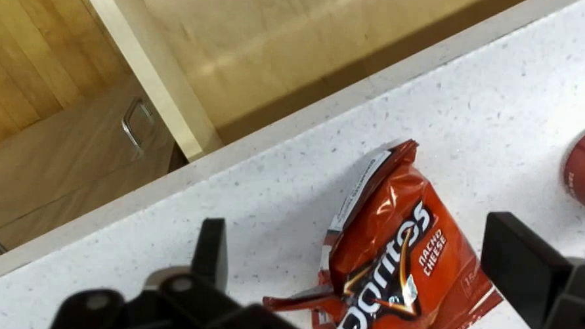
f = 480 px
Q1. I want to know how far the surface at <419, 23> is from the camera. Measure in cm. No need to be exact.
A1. Roughly 40 centimeters.

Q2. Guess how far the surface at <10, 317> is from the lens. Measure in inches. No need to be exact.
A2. Roughly 11 inches.

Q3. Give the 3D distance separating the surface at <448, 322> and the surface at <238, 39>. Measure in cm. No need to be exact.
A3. Roughly 26 centimeters.

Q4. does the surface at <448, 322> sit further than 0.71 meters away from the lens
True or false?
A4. False.

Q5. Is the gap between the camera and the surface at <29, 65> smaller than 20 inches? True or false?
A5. False.

